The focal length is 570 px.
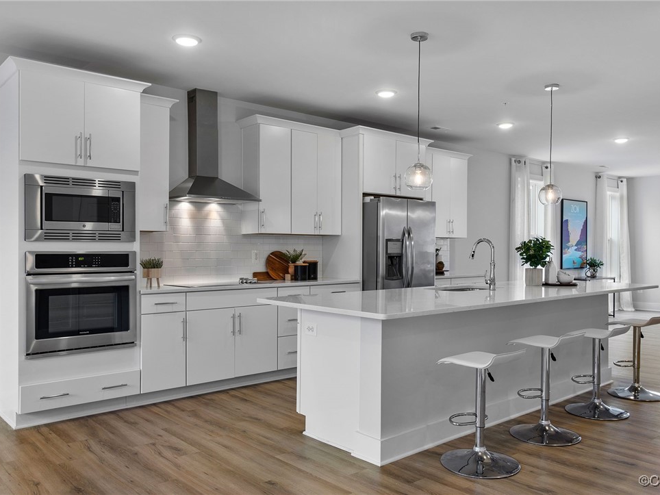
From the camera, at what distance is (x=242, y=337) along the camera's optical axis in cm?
498

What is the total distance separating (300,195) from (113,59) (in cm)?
211

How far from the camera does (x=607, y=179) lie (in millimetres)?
10940

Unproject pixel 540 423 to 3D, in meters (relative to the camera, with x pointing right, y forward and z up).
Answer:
(1.40, 3.73, -1.17)

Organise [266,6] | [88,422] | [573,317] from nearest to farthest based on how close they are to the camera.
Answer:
[266,6]
[88,422]
[573,317]

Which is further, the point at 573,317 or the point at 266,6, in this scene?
the point at 573,317

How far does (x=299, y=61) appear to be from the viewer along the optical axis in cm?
443

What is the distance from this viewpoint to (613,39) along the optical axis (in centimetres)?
388

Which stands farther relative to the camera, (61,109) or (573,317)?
(573,317)

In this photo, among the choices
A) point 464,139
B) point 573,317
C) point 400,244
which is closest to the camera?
point 573,317

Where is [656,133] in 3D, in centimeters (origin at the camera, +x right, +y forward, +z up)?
(412, 707, 144)

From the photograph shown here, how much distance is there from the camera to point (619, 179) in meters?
11.2

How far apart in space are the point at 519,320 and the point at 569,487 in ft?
5.18

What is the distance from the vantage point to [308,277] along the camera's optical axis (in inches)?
226

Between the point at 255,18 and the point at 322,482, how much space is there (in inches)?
110

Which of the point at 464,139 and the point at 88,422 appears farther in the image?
the point at 464,139

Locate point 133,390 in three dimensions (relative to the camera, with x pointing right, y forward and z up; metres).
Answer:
(-1.50, 4.35, -1.09)

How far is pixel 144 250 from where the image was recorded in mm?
4962

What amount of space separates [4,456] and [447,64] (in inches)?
160

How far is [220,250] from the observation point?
18.0 ft

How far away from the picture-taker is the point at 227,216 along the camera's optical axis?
5.54m

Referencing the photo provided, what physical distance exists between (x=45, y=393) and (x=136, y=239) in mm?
1252

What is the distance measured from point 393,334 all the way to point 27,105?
2883 mm
